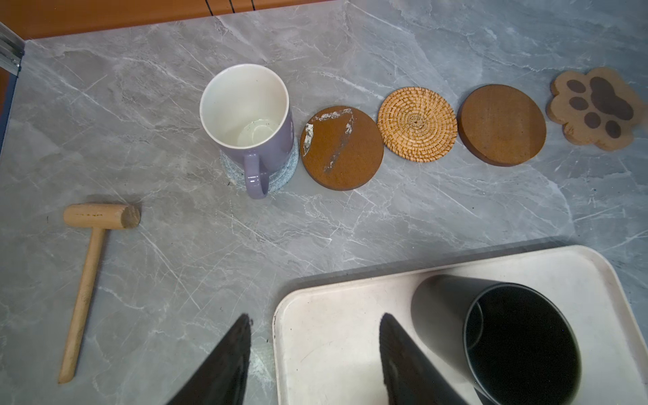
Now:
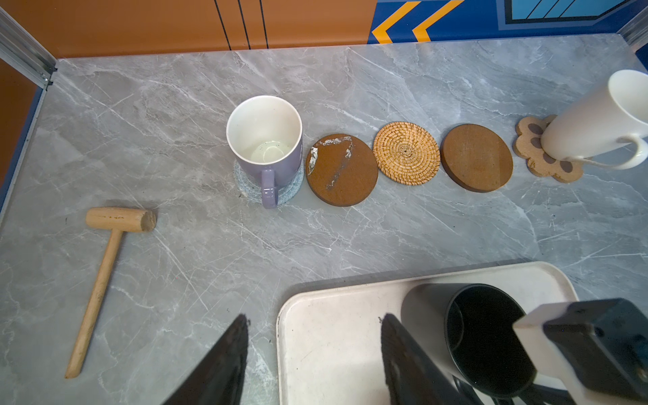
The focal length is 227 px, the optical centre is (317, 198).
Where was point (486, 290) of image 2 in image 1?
[513, 290]
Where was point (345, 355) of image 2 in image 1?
[349, 355]
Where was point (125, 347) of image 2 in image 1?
[117, 350]
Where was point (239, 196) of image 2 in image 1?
[228, 184]
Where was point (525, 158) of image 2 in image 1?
[562, 123]
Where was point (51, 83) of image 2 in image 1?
[20, 69]
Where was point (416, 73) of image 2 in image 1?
[429, 26]
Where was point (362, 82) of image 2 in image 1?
[364, 42]
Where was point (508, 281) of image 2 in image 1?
[537, 269]
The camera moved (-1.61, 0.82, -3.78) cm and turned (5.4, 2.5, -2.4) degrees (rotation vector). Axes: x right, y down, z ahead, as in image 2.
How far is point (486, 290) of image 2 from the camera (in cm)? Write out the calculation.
In image 1: (513, 290)
Lens distortion: small
With the camera's turn undone = (513, 290) rotated by (-5.4, -2.5, 2.4) degrees = (500, 320)
Shift in y = 320 - 290 = 30 px
Pixels from centre = 320 - 198 = 122 px
Depth = (focal length * move down - pixels from centre * move ahead) / shift = (227 * 0.82 - 122 * (-3.78)) / 30 = (186.14 - (-461.16)) / 30 = 647.3 / 30 = 21.6 cm
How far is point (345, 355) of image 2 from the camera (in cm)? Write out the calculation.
In image 1: (349, 355)
Lens distortion: small, but non-square pixels can throw off triangulation
Depth: about 26.9 cm
